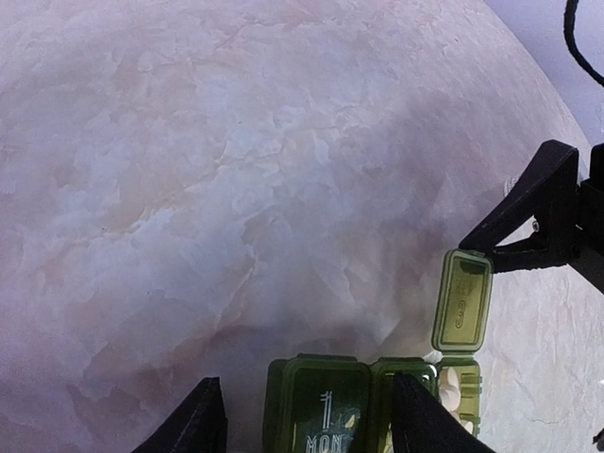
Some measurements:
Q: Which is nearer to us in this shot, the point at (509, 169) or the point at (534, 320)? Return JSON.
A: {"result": "point at (534, 320)"}
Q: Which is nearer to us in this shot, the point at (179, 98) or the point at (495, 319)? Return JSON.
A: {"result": "point at (179, 98)"}
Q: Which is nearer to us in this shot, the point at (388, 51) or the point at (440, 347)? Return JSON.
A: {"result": "point at (440, 347)"}
